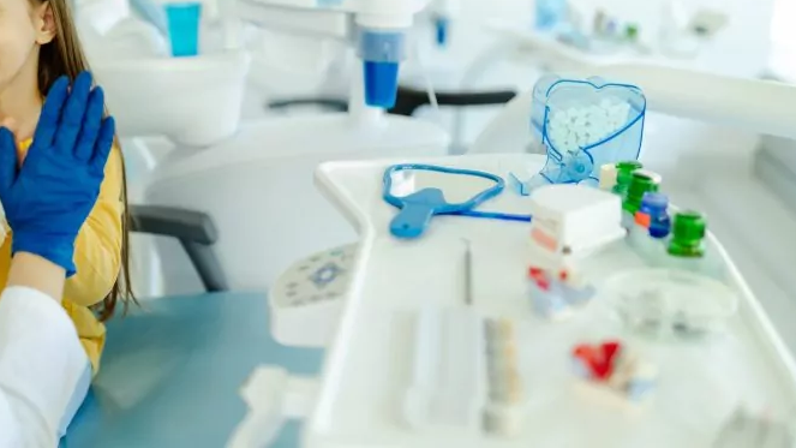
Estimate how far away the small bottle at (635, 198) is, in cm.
81.4
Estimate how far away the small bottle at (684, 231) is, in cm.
74.8
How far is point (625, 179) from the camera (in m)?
0.85
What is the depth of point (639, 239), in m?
0.78
